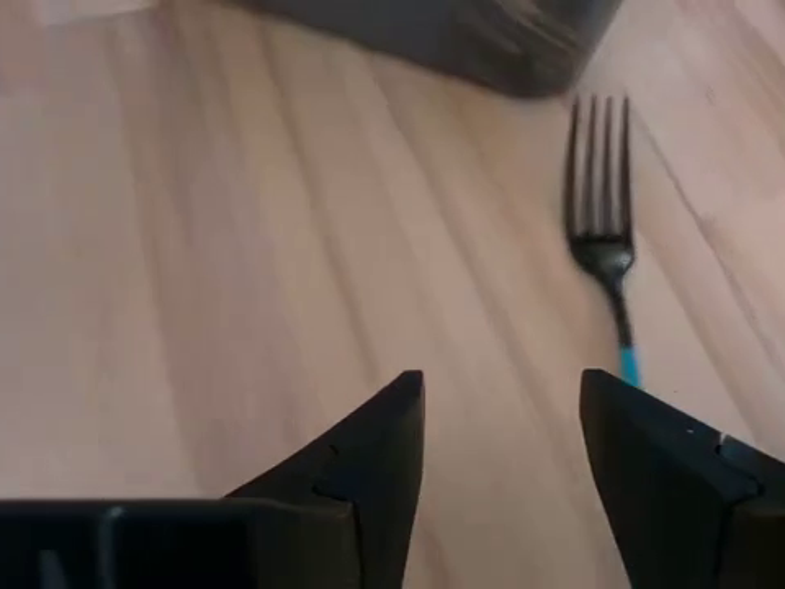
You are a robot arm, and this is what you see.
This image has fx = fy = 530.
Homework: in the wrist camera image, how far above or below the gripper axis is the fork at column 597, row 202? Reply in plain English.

Estimate: 2.5 centimetres up.

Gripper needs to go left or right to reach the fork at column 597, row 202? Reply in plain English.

The answer is right.

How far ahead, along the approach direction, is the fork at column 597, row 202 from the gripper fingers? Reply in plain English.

7.4 centimetres from the fingertips.

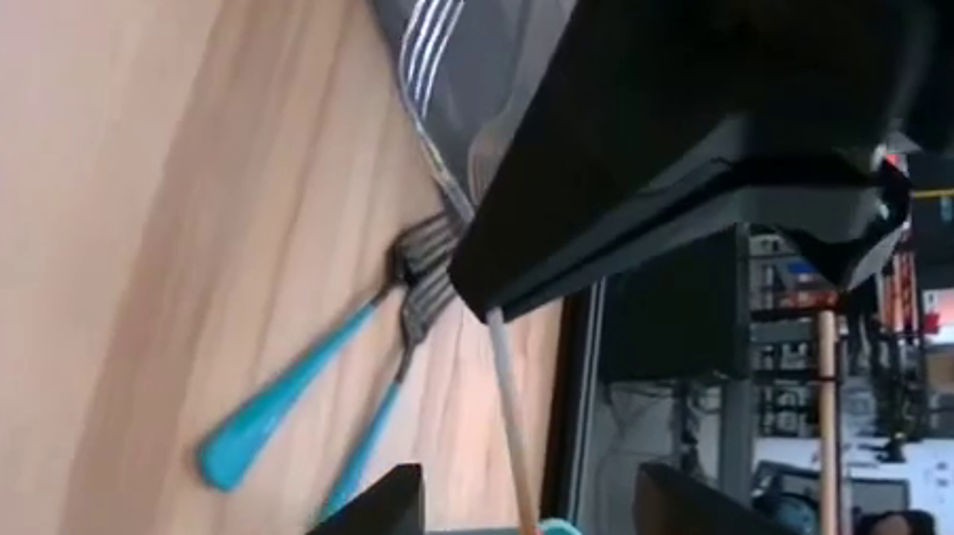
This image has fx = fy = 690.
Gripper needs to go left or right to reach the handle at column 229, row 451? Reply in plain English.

The answer is left.

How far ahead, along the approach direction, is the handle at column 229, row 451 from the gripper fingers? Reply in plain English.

9.7 centimetres from the fingertips.

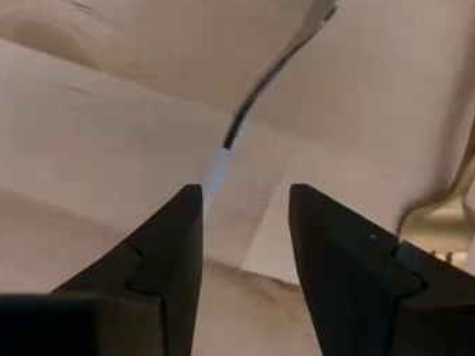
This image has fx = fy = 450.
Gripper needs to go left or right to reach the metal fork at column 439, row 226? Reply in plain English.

The answer is right.

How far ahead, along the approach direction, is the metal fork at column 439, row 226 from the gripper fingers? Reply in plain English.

1.8 centimetres from the fingertips.

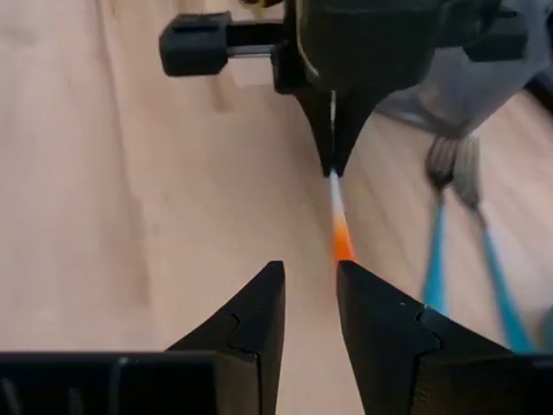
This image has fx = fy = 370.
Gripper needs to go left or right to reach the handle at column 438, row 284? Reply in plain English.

The answer is right.

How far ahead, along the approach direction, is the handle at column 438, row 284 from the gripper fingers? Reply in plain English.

11.2 centimetres from the fingertips.

